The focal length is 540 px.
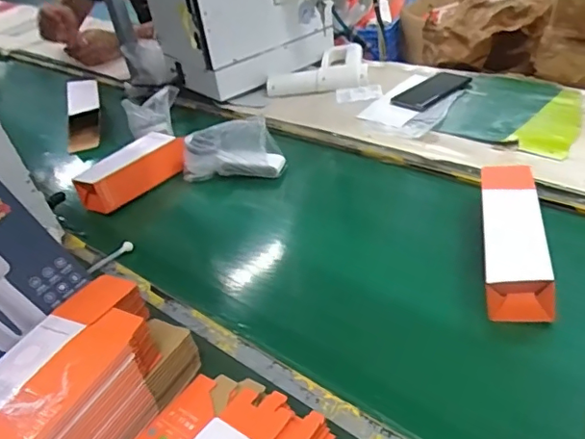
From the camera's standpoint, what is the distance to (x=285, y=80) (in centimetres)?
110.8

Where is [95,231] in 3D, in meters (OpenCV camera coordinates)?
(-0.315, 0.021, 0.876)

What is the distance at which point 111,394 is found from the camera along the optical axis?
0.478 m

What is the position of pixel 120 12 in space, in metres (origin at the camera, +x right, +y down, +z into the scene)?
(-0.347, -0.415, 1.138)

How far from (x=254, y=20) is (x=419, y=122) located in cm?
40.3

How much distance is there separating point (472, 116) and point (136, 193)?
567 millimetres

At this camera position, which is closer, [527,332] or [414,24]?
[527,332]

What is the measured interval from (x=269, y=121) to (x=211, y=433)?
0.623 meters

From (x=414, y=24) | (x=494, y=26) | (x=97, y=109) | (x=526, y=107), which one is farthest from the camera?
(x=414, y=24)

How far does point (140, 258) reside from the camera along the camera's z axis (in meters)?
0.921

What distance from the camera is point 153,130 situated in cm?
97.8

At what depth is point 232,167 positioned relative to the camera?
2.939ft

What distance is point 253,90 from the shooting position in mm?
1137

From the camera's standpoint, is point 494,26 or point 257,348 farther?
point 494,26

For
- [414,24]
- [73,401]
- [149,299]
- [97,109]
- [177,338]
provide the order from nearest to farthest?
[73,401] → [177,338] → [149,299] → [97,109] → [414,24]

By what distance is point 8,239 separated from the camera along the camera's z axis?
57.1 cm

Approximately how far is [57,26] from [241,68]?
52.1cm

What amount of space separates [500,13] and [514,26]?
6.2 cm

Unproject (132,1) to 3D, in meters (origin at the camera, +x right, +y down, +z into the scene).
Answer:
(-0.458, -0.621, 1.615)

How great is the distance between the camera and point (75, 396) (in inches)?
17.95

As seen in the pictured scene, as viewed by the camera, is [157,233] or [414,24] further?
[414,24]

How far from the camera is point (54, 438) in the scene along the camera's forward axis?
43.5 cm

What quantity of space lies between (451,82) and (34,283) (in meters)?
0.809
